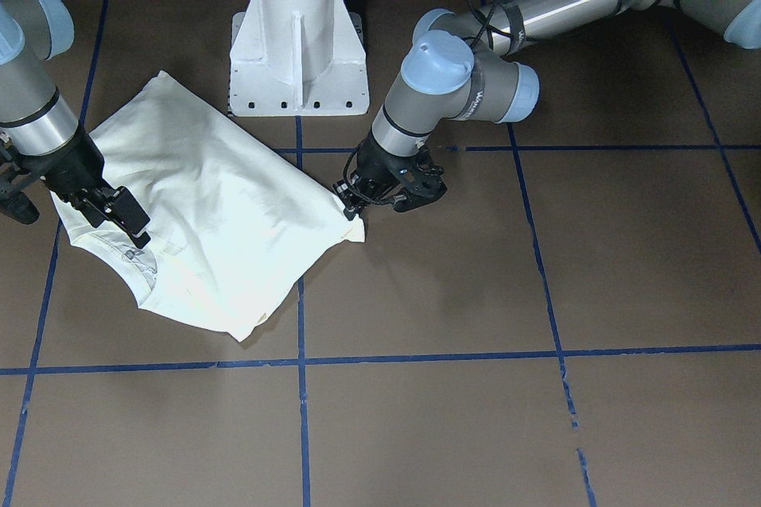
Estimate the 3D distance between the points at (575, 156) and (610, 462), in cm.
54.9
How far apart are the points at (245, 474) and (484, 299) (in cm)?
45.6
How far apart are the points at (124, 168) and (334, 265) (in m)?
0.404
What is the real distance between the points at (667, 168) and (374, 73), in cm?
57.7
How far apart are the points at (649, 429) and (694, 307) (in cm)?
23.3
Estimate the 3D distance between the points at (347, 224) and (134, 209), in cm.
35.7
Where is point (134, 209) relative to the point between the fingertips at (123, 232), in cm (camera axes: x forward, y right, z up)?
-8.8, 4.8, 1.9
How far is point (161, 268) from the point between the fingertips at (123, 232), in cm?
13.0
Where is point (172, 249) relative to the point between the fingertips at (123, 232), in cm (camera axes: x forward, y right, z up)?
12.6, 3.0, -1.5
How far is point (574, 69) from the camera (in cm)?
112.0
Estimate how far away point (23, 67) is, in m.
0.537
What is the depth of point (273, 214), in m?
0.914
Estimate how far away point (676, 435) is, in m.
0.811
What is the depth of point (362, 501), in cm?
75.3
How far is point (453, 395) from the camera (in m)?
0.819
